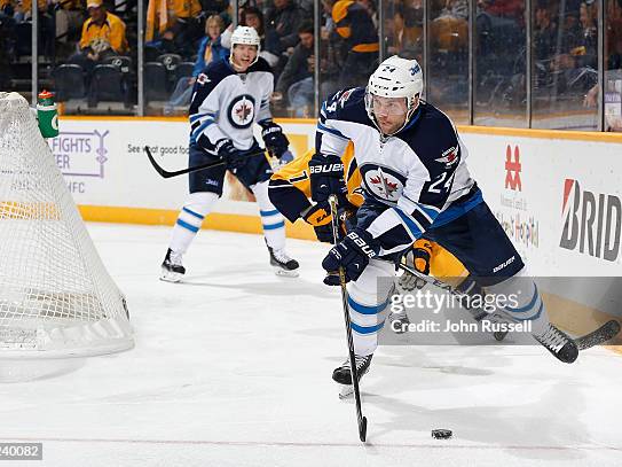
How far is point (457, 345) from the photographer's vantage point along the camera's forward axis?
29.6 ft

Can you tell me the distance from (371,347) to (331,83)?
29.7 feet

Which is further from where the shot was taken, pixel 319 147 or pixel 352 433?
pixel 319 147

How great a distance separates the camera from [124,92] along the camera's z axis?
728 inches

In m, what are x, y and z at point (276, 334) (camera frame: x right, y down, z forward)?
(-0.13, 0.39, 9.55)

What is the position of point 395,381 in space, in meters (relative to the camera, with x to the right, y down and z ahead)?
(0.27, 0.47, 7.85)

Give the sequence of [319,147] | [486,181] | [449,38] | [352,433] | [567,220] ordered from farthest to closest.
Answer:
[449,38] > [486,181] > [567,220] > [319,147] > [352,433]

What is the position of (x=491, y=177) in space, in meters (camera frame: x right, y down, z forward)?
(0.81, -0.25, 11.18)

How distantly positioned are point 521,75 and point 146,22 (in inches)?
266

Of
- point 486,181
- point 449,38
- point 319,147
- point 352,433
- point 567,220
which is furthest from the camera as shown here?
point 449,38

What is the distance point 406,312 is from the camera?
9750mm

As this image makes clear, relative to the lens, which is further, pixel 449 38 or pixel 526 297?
pixel 449 38

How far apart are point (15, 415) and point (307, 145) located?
8.98 meters

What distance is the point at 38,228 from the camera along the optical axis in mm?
8775

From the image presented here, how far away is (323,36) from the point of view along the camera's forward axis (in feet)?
54.3

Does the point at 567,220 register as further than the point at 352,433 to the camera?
Yes

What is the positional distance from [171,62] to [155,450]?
41.0 feet

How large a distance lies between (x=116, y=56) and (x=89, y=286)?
1045 cm

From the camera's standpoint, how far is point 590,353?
8655mm

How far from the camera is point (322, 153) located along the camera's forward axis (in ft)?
25.3

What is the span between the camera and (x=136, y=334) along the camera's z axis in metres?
9.53

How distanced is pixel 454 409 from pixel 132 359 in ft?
5.79

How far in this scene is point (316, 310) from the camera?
35.0ft
